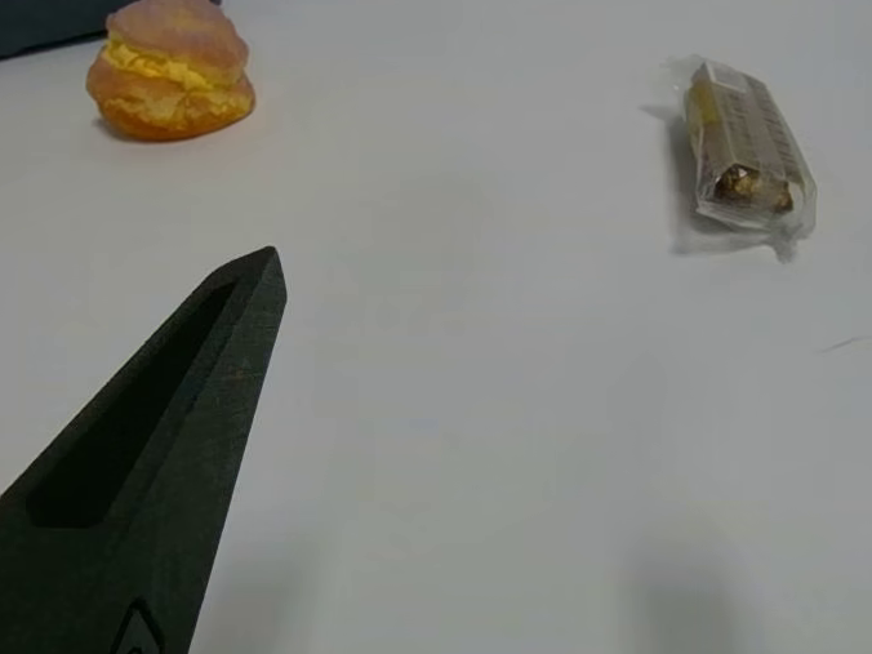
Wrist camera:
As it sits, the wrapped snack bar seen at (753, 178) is 1.4 inches tall.
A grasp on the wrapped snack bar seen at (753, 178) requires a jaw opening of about 1.7 inches.
